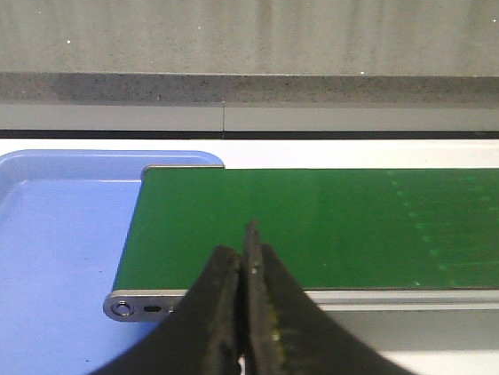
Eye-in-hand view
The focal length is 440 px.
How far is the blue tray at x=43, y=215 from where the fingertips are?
397 millimetres
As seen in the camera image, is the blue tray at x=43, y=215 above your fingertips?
yes
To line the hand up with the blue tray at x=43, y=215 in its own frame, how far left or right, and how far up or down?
200 millimetres left, 127 millimetres down
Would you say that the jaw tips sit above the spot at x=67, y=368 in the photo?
yes
